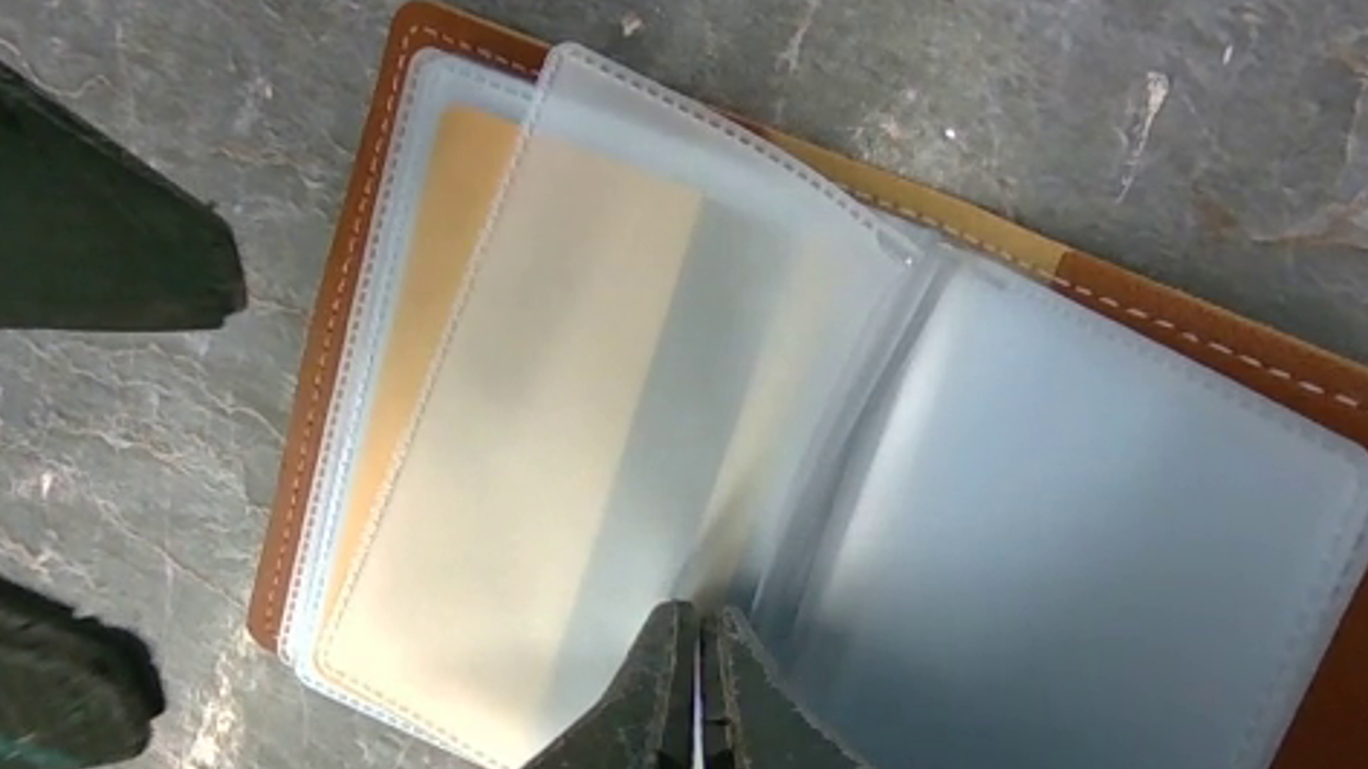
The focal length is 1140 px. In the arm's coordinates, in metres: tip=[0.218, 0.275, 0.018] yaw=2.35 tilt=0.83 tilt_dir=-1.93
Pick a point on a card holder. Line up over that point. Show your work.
Card holder: pixel (1054, 565)
Where the gripper would land: (720, 617)
Gap right in the image ~ 0.045 m
Gap up in the image ~ 0.013 m
Image right, in the arm's axes = (cos(yaw), sin(yaw)) = (cos(2.35), sin(2.35)) = (-0.703, 0.711)
Image up, in the arm's axes = (-sin(yaw), cos(yaw)) = (-0.711, -0.703)
Move = gap right * image right + gap up * image up = 0.045 * (-0.703, 0.711) + 0.013 * (-0.711, -0.703) = (-0.041, 0.023) m
New position = tip + move = (0.218, 0.275) + (-0.041, 0.023) = (0.177, 0.298) m
Distance to move = sqrt((-0.041)**2 + 0.023**2) = 0.047 m
Already lined up (within 0.02 m)? 0.047 >= 0.02, so no
